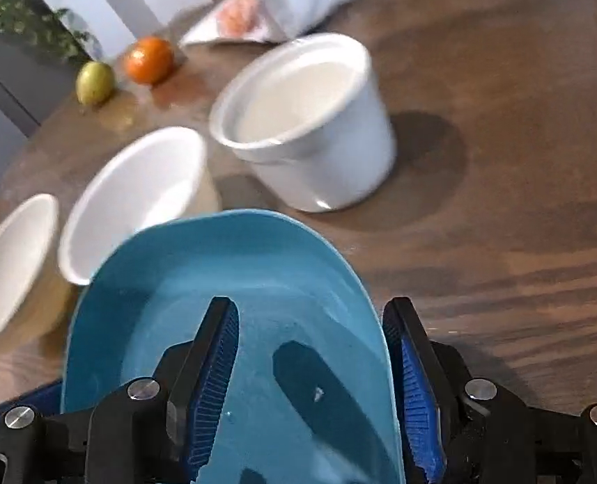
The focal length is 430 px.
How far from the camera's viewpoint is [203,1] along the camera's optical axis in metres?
1.320

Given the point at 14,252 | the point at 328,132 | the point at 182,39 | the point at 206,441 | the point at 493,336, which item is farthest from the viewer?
the point at 182,39

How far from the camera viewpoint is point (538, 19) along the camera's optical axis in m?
0.225

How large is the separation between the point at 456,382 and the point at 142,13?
63.97 inches

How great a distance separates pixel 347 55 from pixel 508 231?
0.112m

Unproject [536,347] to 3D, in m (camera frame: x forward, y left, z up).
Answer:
(0.135, -0.085, -0.040)

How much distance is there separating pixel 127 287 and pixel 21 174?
557 mm

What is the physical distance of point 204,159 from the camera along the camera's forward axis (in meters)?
0.220

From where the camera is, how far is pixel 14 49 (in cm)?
108.6

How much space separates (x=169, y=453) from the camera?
6.9 cm

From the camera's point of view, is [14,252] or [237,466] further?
[14,252]

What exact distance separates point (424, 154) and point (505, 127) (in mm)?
45

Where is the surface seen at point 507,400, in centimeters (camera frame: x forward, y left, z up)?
(7.4, -4.1, -3.3)

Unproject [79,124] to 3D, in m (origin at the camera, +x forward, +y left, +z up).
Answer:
(0.541, 0.314, 0.161)

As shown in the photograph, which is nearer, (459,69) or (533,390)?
(533,390)

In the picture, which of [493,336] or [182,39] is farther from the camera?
[182,39]

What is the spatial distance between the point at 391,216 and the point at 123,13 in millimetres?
1452

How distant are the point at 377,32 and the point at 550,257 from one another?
23.1cm

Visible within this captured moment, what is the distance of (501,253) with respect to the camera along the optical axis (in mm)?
162

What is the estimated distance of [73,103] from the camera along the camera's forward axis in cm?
64.1

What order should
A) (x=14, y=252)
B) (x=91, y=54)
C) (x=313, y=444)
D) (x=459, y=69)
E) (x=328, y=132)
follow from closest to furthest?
(x=313, y=444) → (x=328, y=132) → (x=459, y=69) → (x=14, y=252) → (x=91, y=54)

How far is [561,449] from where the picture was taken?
0.210 feet

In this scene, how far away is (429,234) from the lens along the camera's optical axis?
185 millimetres
